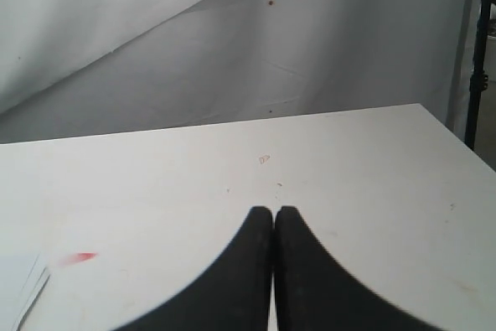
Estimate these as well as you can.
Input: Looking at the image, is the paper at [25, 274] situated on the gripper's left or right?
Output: Left.
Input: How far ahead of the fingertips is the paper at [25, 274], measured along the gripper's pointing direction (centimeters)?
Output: ~22.3 cm.
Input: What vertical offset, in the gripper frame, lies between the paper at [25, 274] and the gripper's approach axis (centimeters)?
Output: Down by 17.7 cm.
